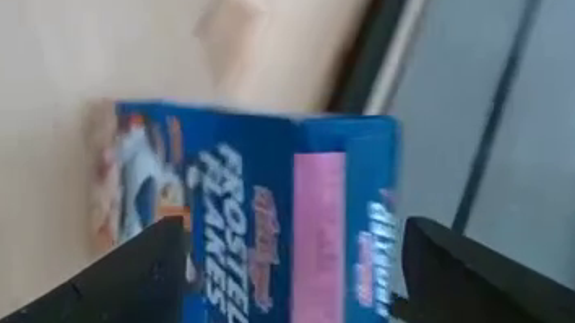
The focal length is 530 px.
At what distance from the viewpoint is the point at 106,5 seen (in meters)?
0.201

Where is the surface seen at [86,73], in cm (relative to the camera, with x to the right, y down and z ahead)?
(-7.9, -3.4, 20.0)

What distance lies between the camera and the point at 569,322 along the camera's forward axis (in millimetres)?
67

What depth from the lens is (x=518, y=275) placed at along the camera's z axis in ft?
0.266

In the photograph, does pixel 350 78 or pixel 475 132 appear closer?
pixel 350 78

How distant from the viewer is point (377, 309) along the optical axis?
121 mm

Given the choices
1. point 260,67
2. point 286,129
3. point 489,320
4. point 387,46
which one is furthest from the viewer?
point 387,46

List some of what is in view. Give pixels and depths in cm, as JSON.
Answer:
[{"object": "blue cereal box", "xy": [259, 254], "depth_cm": 12.1}]

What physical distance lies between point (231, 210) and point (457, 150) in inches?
63.89

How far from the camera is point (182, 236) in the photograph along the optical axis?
0.098m

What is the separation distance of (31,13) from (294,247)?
140 mm

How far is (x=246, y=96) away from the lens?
0.304m

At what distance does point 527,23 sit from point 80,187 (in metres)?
1.873

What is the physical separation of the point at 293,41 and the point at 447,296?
248 mm

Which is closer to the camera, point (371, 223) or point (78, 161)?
point (371, 223)

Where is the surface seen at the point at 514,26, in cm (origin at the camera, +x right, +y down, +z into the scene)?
(72.7, -43.7, 174.3)

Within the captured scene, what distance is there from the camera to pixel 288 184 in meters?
0.114

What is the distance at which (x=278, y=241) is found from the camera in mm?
116
